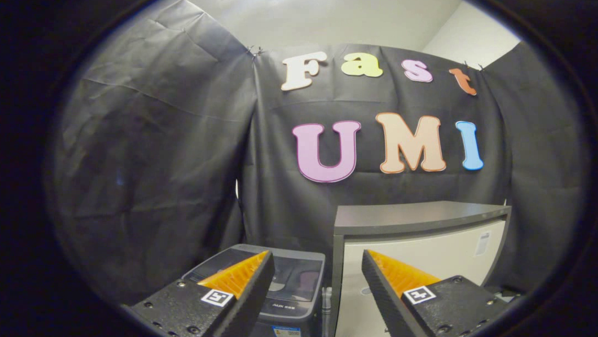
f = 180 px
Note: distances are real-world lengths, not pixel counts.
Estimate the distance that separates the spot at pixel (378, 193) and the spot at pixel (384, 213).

0.394 m

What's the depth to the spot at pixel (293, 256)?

0.541 m

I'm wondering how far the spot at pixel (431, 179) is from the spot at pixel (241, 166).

0.855 m

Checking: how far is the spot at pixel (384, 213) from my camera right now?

0.325 m

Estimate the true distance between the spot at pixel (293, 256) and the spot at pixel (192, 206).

0.403 m

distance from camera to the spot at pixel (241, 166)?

0.821 m

